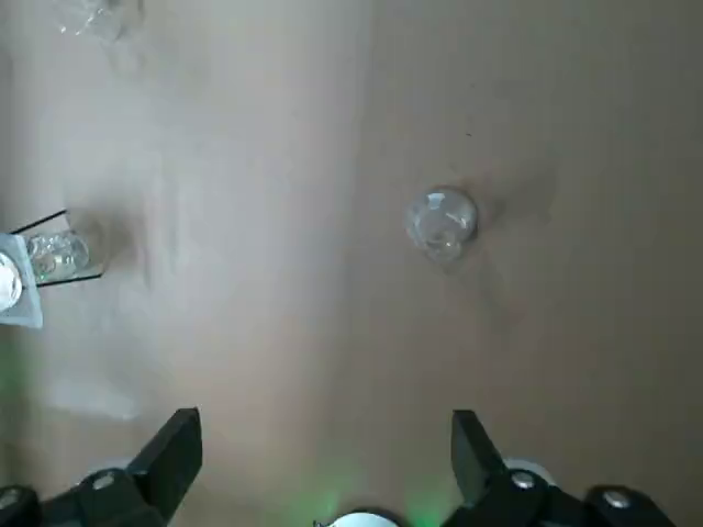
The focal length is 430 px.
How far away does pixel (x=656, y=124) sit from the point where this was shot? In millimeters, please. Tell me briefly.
In camera coordinates, pixel (x=656, y=124) has a depth of 495 mm.

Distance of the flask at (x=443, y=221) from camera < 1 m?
yep

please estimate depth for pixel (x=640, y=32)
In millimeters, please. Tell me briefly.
Along the camera's viewing axis, pixel (x=640, y=32) is 474 mm out.

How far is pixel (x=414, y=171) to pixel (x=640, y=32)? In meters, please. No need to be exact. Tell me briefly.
The estimated distance from pixel (x=640, y=32) to pixel (x=414, y=171) is 0.29 m.

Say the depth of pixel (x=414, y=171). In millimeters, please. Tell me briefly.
Seen from the camera, pixel (x=414, y=171) lies at a depth of 556 mm.

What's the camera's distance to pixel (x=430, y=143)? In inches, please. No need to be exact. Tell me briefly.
The camera is separated from pixel (x=430, y=143) by 21 in.

